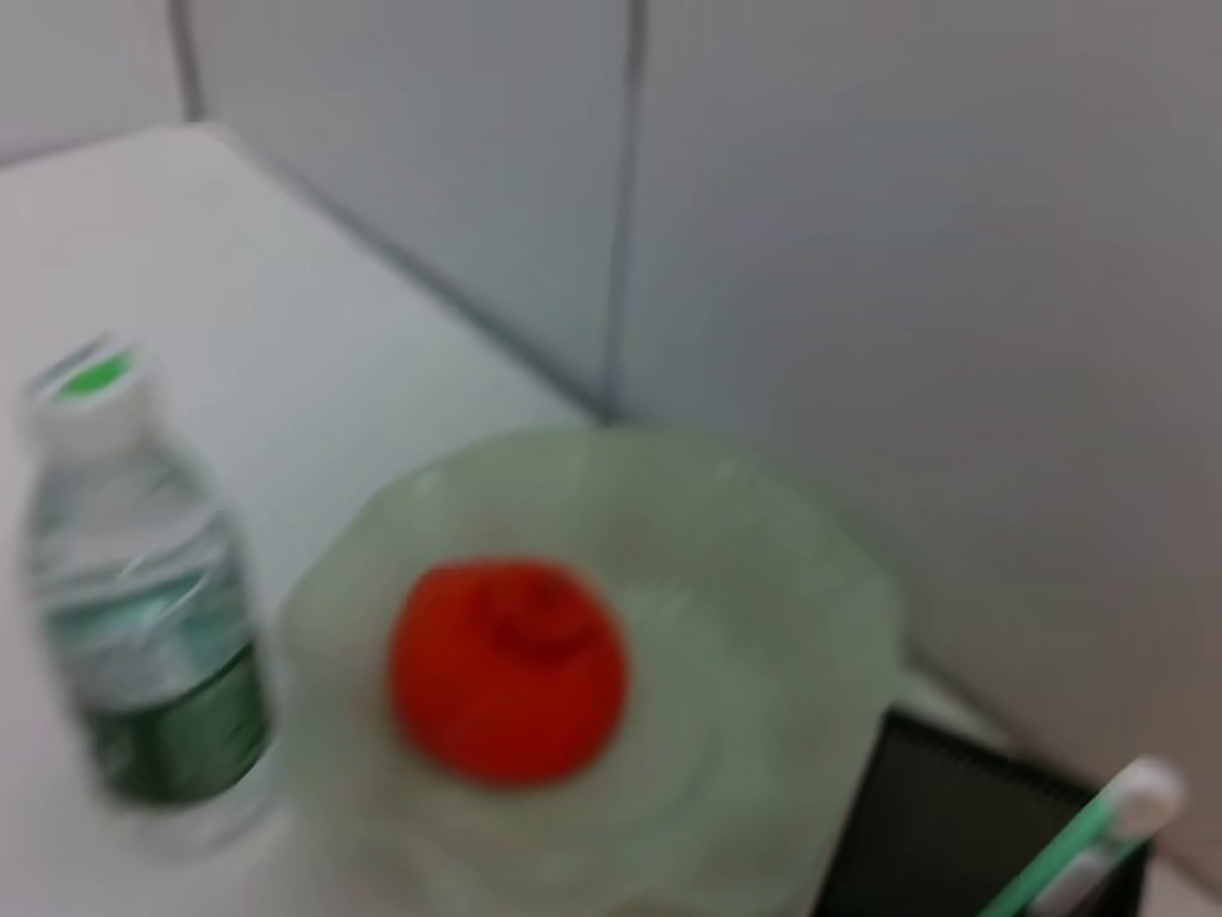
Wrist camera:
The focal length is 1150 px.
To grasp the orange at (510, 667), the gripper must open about 0.081 meters.
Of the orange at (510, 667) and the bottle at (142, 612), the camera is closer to the bottle.
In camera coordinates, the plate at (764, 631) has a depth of 0.453 meters.
